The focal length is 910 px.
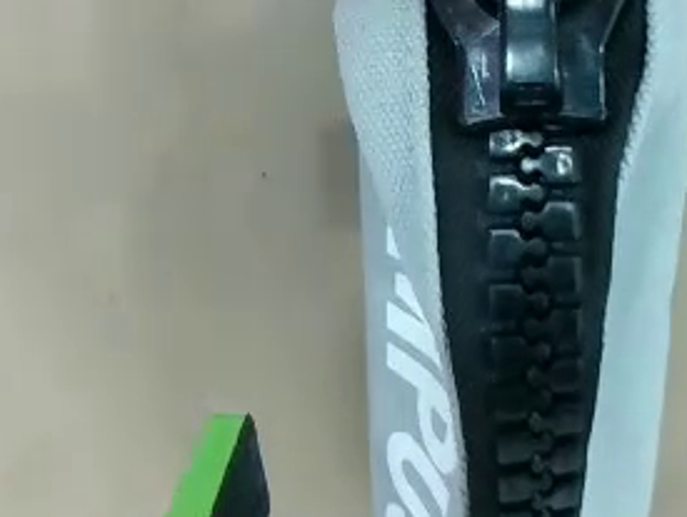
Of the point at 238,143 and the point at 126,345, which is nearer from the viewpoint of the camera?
the point at 238,143

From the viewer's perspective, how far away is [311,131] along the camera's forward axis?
22.2cm

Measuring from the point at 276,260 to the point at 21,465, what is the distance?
12.8 centimetres

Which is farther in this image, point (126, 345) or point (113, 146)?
point (126, 345)

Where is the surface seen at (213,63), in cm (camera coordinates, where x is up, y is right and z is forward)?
(4.7, -3.3, 21.8)

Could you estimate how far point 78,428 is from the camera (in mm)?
280

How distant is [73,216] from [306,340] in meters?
0.073

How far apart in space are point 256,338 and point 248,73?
0.076 meters

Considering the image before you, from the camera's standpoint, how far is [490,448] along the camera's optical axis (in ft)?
0.458

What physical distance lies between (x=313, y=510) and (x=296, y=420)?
1.43 inches

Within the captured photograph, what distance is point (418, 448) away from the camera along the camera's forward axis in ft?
0.732

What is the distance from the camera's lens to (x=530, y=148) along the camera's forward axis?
0.412 feet

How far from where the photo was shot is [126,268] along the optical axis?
0.249 m

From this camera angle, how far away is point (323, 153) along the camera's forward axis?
225 mm

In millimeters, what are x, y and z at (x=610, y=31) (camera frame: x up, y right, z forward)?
(33, 38, 123)

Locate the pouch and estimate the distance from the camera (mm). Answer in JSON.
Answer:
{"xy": [518, 305], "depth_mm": 130}

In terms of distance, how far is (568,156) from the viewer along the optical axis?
125mm

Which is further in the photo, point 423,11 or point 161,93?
point 161,93
